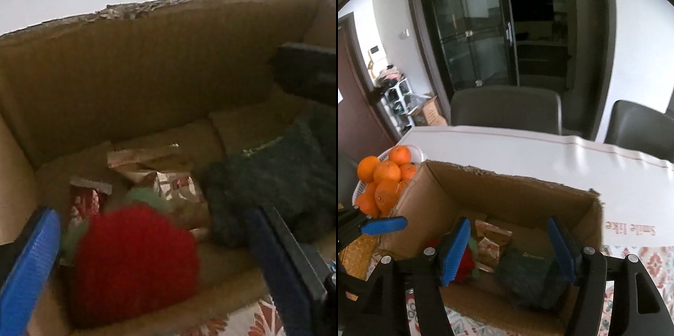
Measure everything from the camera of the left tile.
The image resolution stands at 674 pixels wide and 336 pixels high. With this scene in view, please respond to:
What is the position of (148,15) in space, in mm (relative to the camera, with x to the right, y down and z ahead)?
(-10, -79, 167)

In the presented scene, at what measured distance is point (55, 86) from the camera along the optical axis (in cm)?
19.2

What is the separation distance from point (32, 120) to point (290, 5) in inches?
7.34

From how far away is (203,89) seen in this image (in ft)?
0.851

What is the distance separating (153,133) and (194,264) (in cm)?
13.1

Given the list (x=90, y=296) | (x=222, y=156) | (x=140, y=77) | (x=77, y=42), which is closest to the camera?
(x=77, y=42)

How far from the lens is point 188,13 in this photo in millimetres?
176

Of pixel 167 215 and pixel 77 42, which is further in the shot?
pixel 167 215

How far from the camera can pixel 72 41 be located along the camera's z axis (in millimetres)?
163

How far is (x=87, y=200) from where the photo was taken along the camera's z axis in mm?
243

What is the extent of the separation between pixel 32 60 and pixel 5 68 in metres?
0.015

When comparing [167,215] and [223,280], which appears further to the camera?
[223,280]

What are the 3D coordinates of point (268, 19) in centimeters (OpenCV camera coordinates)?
(6.7, -9.5, 20.5)

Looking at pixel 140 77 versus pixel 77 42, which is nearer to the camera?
pixel 77 42

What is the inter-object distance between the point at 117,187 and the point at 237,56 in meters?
0.131

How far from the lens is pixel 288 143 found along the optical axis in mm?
240

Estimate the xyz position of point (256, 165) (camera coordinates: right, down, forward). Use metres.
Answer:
(0.064, -0.001, 0.244)

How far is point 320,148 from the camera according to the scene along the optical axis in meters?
0.225

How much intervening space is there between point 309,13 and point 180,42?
0.329 feet

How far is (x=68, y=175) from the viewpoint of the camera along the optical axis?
0.890 ft

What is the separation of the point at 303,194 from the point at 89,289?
0.148 metres

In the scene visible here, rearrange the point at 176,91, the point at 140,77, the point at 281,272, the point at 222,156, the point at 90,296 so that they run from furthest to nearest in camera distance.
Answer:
the point at 222,156 > the point at 176,91 > the point at 140,77 > the point at 90,296 > the point at 281,272

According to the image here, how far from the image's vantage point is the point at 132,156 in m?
0.264
